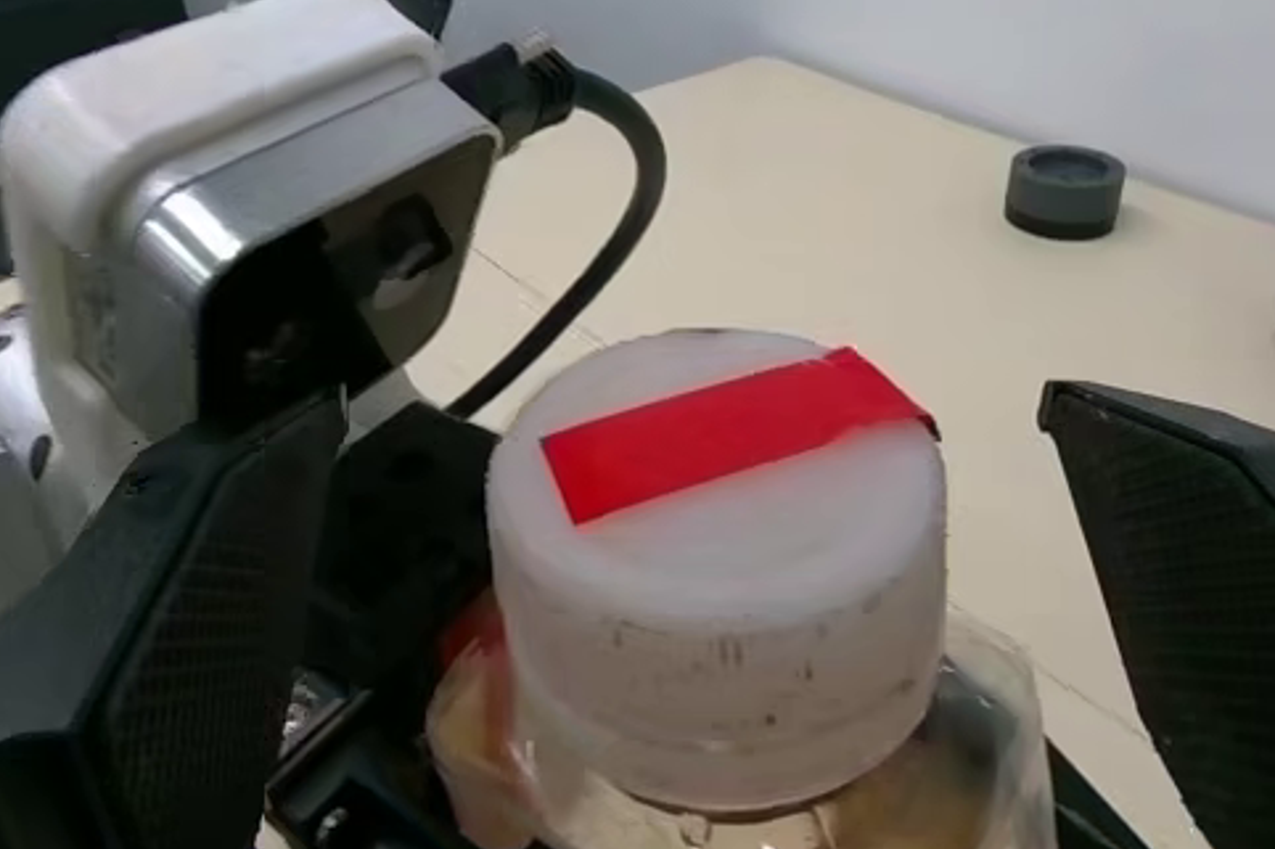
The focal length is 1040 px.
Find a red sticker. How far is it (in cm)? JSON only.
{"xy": [723, 424], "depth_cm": 9.2}
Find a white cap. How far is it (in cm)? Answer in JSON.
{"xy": [712, 540], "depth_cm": 8.1}
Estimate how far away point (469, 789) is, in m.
0.113
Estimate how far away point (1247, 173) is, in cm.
58.5
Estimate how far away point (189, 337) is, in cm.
10.1
